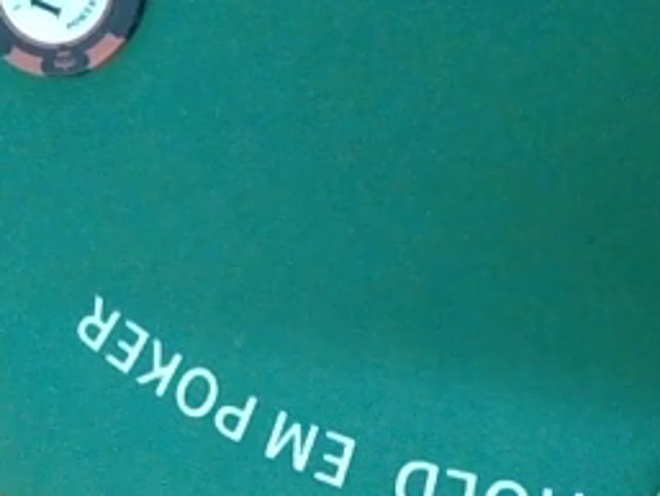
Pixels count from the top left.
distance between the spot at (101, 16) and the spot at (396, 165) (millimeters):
75
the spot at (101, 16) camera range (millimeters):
233
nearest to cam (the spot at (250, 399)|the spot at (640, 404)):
spot at (640, 404)
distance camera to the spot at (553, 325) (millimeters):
191
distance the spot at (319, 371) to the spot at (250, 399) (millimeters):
17
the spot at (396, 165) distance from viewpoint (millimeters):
208
